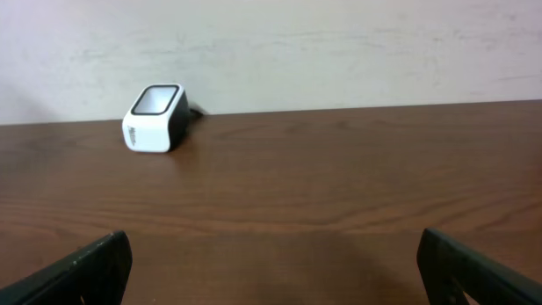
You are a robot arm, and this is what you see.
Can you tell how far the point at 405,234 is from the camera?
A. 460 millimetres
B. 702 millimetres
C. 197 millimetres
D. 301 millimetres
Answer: D
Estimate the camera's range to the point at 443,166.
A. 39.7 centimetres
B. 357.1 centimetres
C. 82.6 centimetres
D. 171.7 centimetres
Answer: A
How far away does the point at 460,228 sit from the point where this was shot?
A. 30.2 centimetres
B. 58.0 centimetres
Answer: A
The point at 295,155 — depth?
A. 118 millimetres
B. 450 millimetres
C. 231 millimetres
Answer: B
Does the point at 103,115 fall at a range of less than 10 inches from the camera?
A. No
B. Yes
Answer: A
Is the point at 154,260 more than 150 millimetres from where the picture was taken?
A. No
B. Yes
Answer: B
